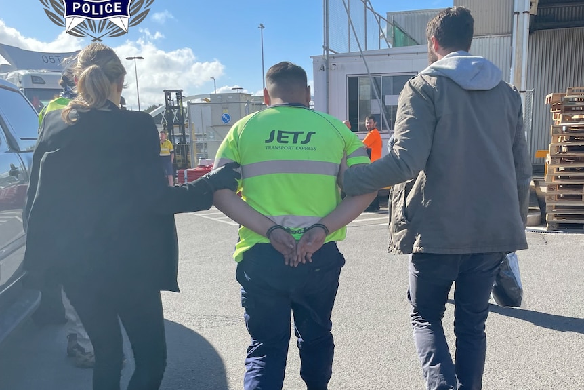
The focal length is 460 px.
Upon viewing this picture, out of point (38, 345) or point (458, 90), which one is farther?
point (38, 345)

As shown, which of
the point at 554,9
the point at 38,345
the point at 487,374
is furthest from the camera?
the point at 554,9

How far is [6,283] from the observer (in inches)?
123

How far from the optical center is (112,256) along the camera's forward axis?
6.70 ft

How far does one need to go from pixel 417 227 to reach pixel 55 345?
3106mm

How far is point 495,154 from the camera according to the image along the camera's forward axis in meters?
2.29

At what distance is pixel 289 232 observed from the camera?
2143 mm

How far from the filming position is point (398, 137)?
231 cm

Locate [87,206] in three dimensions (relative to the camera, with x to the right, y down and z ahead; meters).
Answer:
(-0.89, 0.05, 2.00)

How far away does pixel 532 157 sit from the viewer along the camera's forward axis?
15820mm

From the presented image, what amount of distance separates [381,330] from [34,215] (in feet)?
8.91

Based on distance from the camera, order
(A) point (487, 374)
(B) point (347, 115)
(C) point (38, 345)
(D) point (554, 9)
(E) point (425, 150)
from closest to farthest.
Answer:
(E) point (425, 150) → (A) point (487, 374) → (C) point (38, 345) → (B) point (347, 115) → (D) point (554, 9)

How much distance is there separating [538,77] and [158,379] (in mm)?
17761

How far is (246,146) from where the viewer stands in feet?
7.12

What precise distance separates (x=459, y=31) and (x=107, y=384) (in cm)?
242

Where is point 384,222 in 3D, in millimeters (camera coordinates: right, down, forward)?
(1635, 491, 8148)

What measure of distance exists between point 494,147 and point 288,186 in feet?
3.46

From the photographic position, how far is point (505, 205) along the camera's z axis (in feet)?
7.60

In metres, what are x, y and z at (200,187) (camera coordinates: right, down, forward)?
(-0.43, -0.04, 2.19)

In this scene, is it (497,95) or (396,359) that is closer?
(497,95)

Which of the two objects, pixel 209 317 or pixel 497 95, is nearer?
pixel 497 95

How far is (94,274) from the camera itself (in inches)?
80.2

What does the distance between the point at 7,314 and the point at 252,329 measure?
6.37 ft
